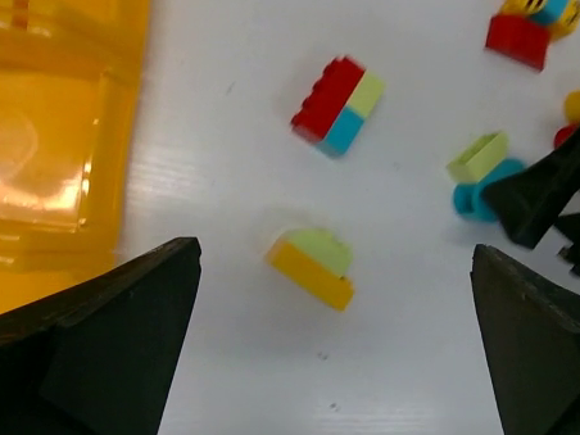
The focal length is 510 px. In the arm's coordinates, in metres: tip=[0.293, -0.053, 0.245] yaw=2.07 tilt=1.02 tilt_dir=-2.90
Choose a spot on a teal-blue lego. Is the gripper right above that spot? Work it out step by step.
Teal-blue lego: pixel (551, 13)
Spot straight below the gripper: (225, 244)
Error right in the image ≈ 0.266 m
Error up in the image ≈ 0.201 m
Image right, in the arm's axes = (cos(yaw), sin(yaw)) = (cos(2.07), sin(2.07)) = (-0.479, 0.878)
Image up, in the arm's axes = (-sin(yaw), cos(yaw)) = (-0.878, -0.479)
Move = error right * image right + error up * image up = 0.266 * (-0.479, 0.878) + 0.201 * (-0.878, -0.479) = (-0.304, 0.137) m
Goal = tip + move = (0.293, -0.053) + (-0.304, 0.137) = (-0.011, 0.084) m
Distance to move = sqrt((-0.304)^2 + 0.137^2) = 0.333 m
Lined up (within 0.02 m)? 0.333 >= 0.02, so no
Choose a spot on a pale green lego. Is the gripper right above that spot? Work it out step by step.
Pale green lego: pixel (483, 157)
Spot straight below the gripper: (225, 244)
Error right in the image ≈ 0.197 m
Error up in the image ≈ 0.070 m
Image right, in the arm's axes = (cos(yaw), sin(yaw)) = (cos(2.07), sin(2.07)) = (-0.479, 0.878)
Image up, in the arm's axes = (-sin(yaw), cos(yaw)) = (-0.878, -0.479)
Move = error right * image right + error up * image up = 0.197 * (-0.479, 0.878) + 0.070 * (-0.878, -0.479) = (-0.156, 0.139) m
Goal = tip + move = (0.293, -0.053) + (-0.156, 0.139) = (0.137, 0.086) m
Distance to move = sqrt((-0.156)^2 + 0.139^2) = 0.209 m
Lined up (within 0.02 m)? 0.209 >= 0.02, so no
